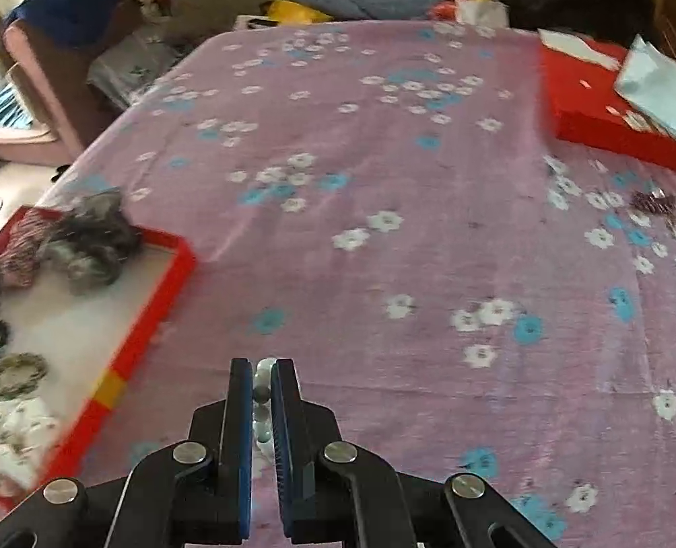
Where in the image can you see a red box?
(598, 115)

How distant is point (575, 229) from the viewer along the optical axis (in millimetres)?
311

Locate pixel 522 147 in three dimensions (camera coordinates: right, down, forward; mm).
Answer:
(192, -124, 378)

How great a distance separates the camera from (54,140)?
5.545 ft

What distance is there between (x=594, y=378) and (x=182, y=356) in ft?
0.97

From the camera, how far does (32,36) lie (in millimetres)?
1156

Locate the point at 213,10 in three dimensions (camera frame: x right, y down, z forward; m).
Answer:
(-0.499, -1.176, 1.503)

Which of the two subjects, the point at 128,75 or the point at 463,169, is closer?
the point at 463,169

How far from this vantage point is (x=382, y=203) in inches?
13.99

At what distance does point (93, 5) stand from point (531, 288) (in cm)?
197.7

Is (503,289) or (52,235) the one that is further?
(52,235)

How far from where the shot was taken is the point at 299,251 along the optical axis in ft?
1.10

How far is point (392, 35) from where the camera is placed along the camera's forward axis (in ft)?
1.85

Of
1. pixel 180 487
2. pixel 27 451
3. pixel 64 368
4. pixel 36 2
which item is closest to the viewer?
pixel 180 487

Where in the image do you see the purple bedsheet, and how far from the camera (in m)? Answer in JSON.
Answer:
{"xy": [396, 237], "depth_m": 0.331}

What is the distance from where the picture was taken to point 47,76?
131.6 centimetres

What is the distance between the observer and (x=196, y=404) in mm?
262

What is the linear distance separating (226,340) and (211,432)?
0.704 ft

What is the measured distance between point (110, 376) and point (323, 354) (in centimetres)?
15.3
